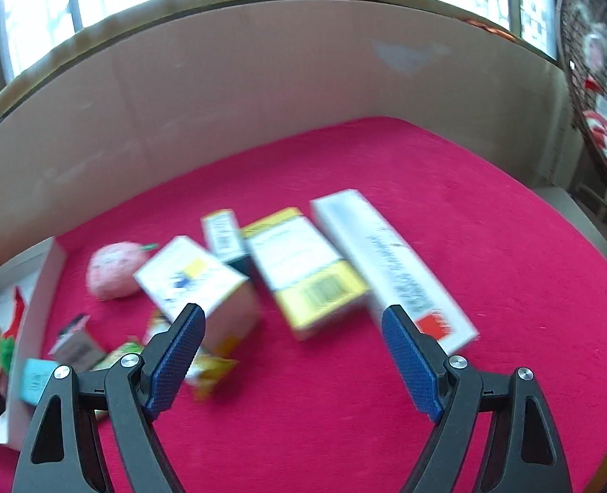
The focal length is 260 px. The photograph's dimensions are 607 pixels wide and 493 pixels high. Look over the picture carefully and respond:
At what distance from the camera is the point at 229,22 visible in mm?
265

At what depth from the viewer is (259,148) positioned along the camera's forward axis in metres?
0.405

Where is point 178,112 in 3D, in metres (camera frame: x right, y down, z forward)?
(-0.182, -0.199, 0.322)

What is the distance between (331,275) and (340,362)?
61mm

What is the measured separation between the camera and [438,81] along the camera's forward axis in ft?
1.536

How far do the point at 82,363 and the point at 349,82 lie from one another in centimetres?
53.9

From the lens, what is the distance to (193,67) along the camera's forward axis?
0.289 metres

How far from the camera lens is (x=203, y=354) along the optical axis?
0.150 meters

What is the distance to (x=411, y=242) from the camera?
0.224 metres

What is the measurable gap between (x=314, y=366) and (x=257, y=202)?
19.8cm

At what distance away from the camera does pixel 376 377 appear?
0.148 metres

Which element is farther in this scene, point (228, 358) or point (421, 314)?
point (228, 358)

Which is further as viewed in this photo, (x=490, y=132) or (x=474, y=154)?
(x=490, y=132)

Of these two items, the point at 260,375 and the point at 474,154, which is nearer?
the point at 260,375

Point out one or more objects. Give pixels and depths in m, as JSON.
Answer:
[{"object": "long white box", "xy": [390, 262], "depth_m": 0.177}, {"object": "yellow box", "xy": [309, 271], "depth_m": 0.188}]

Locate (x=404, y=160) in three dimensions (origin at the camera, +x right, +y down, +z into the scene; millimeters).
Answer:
(137, -115, 324)

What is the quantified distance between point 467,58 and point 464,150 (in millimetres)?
401

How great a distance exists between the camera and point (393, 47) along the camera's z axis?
0.382 m
